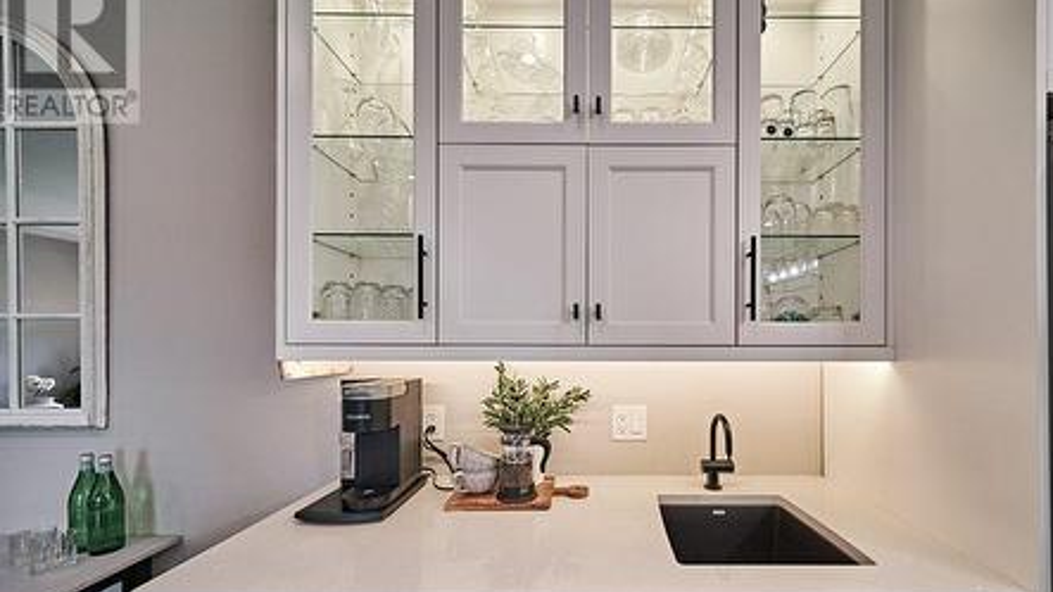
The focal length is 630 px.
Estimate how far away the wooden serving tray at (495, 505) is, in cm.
168.5
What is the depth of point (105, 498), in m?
1.67
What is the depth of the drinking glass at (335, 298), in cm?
157.9
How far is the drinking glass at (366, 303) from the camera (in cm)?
158.6
